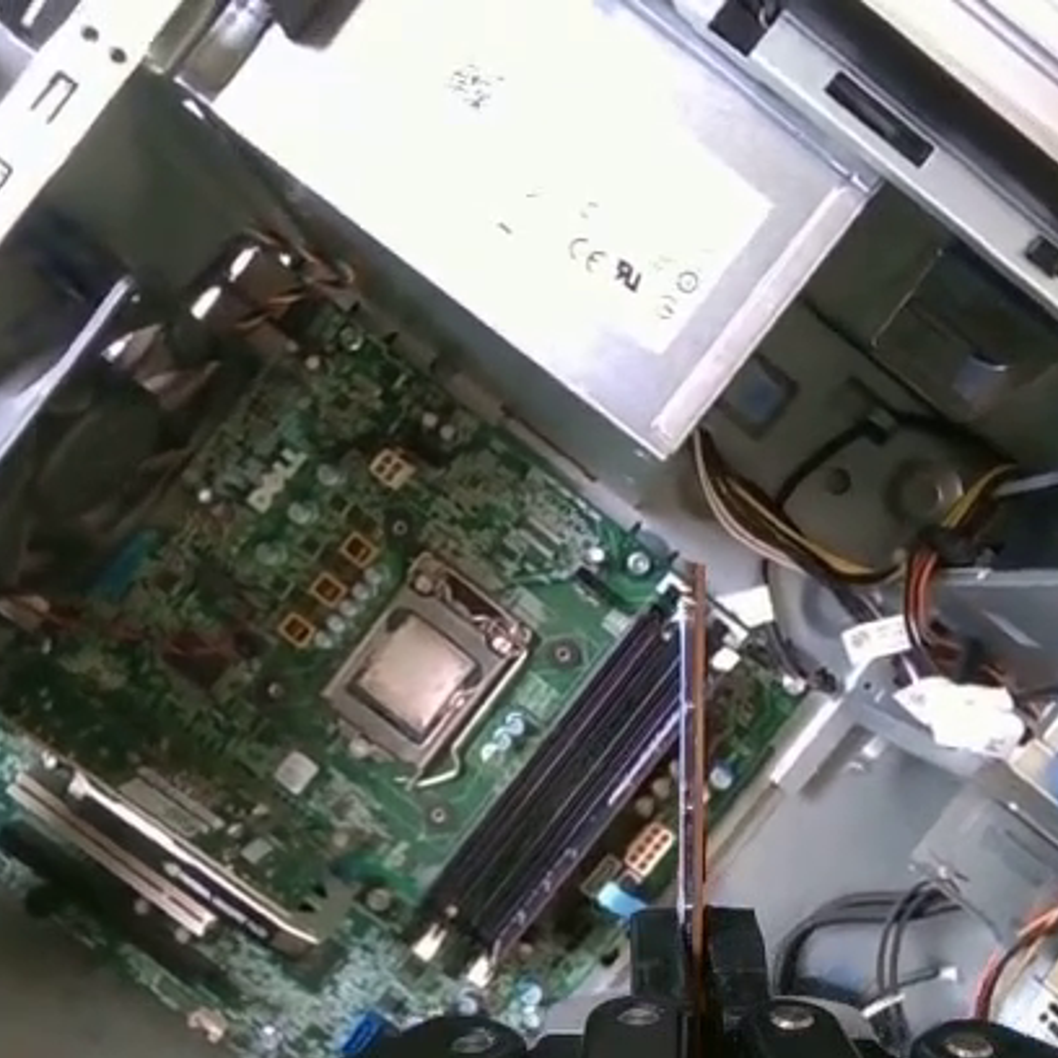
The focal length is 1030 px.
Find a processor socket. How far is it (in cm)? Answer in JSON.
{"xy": [444, 646], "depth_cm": 37.1}
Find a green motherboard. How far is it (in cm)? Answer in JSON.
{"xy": [340, 634], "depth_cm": 37.4}
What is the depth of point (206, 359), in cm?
28.5
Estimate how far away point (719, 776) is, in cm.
37.2
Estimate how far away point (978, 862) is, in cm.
33.9
